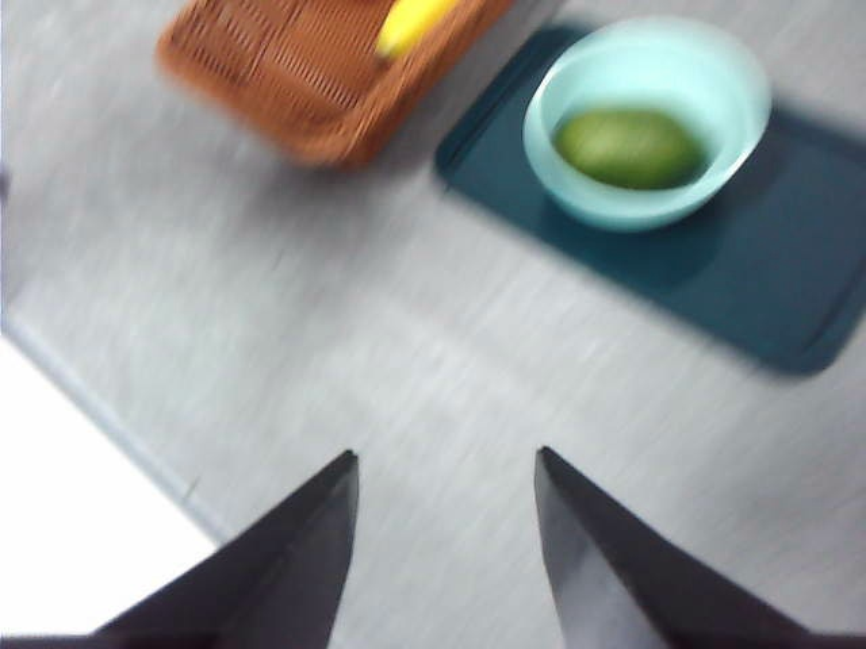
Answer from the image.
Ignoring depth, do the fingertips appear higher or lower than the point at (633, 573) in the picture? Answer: higher
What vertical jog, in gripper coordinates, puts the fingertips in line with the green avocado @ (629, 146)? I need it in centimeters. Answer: up by 4.1 centimeters
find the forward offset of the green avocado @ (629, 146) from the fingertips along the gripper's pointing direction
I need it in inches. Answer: 9.6 inches
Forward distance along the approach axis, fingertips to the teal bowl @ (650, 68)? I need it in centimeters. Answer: 28.8 centimeters
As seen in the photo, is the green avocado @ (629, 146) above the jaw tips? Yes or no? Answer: yes
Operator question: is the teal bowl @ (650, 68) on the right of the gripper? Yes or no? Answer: yes
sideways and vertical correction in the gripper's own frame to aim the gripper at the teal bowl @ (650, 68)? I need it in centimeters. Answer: right by 12.2 centimeters, then up by 8.1 centimeters
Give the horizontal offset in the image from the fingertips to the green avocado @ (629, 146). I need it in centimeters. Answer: right by 10.1 centimeters
